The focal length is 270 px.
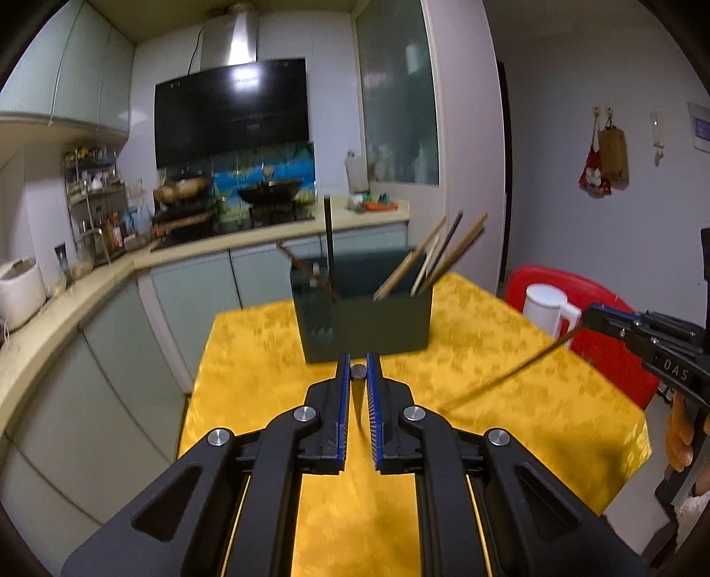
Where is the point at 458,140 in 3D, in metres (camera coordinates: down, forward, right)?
(-0.534, 0.791, 0.361)

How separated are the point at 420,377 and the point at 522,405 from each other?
16.5 centimetres

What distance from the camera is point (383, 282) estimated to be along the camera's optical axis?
43.7 cm

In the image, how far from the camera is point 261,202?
1129 mm

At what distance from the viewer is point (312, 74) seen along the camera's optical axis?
120.7 cm

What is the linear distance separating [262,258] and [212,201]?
0.48 metres

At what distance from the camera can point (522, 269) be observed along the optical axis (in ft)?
2.68

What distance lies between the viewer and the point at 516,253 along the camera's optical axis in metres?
2.14

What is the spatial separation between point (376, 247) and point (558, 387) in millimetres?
931

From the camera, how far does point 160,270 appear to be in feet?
2.93

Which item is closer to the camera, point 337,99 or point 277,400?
point 277,400

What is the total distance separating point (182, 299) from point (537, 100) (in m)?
2.69

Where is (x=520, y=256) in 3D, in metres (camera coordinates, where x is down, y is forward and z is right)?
(-0.340, 2.117, 1.486)

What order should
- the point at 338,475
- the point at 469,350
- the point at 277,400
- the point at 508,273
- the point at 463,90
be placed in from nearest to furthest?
the point at 338,475, the point at 277,400, the point at 469,350, the point at 463,90, the point at 508,273

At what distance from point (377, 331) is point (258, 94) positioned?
1.37 metres

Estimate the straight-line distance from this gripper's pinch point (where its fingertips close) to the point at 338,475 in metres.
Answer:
0.21

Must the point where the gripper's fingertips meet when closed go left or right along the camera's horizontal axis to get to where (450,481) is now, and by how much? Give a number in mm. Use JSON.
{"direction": "right", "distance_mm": 23}

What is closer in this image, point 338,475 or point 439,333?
point 338,475

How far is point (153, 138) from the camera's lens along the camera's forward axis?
1.05 meters

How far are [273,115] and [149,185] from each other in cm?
81.4

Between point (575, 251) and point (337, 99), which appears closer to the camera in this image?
point (337, 99)

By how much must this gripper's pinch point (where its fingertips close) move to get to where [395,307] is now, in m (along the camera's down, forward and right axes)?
(-0.016, 0.277, 0.062)

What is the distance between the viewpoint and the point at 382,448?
6.8 centimetres

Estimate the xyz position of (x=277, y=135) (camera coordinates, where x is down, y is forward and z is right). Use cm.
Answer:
(-82.3, 120.6, -40.0)

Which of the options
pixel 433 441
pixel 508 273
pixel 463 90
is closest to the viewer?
pixel 433 441

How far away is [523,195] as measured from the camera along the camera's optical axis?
1889mm

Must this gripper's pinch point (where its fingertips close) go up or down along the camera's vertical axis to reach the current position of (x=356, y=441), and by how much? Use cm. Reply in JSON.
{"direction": "down", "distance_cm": 14.5}
